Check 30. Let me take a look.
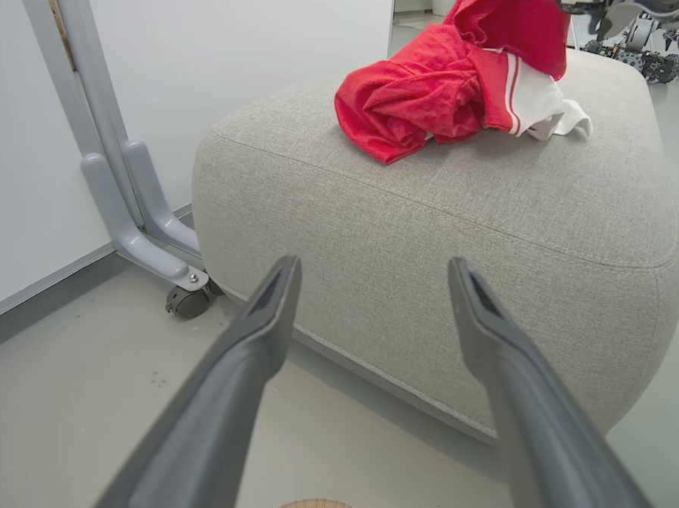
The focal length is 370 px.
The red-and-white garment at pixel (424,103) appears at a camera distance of 33.4 cm.
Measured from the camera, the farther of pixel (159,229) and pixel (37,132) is pixel (159,229).
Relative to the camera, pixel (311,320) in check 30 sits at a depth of 48.4 cm.
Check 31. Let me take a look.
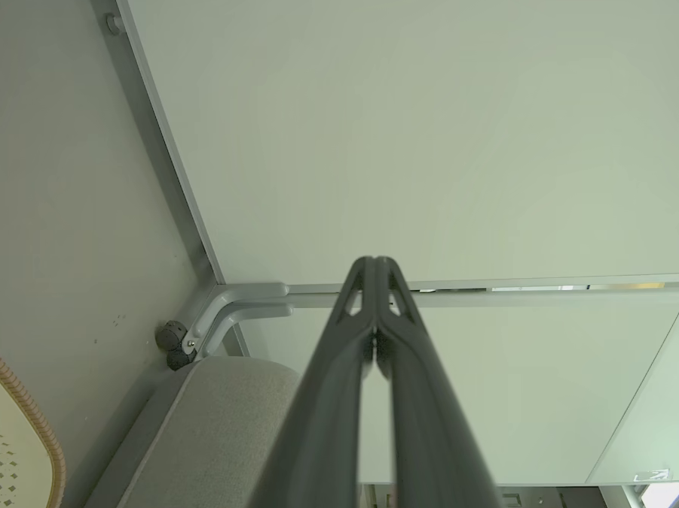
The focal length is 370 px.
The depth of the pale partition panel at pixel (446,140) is 75.5 cm.
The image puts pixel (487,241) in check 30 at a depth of 32.2 cm.
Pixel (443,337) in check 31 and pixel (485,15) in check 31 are 76.1 cm apart.
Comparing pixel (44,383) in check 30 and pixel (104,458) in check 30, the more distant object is pixel (44,383) in check 30.
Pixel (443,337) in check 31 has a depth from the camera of 102.0 cm.
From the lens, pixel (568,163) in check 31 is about 74.7 cm away.
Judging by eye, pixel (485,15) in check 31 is 63.4 cm from the camera.
